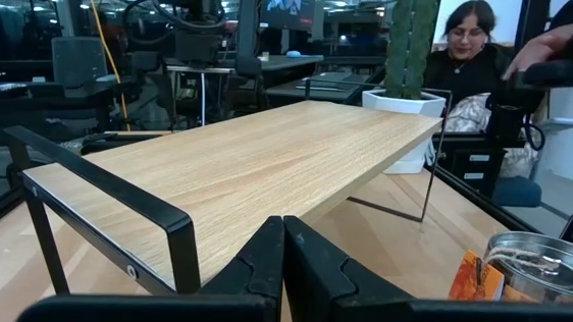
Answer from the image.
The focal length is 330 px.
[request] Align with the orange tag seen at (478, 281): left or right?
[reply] Right, no doubt.
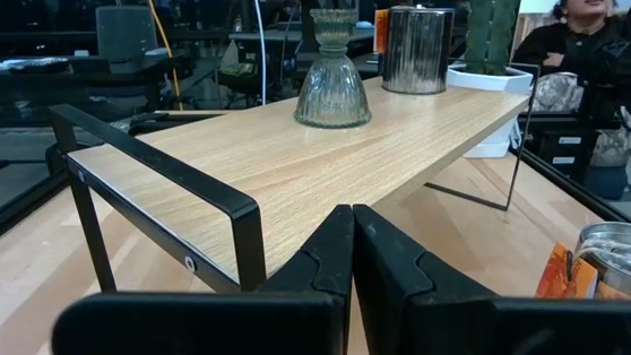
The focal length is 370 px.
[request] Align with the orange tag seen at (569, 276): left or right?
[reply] Right, no doubt.
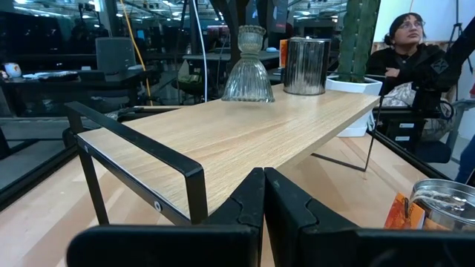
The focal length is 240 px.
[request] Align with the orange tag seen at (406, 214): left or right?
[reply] Right, no doubt.
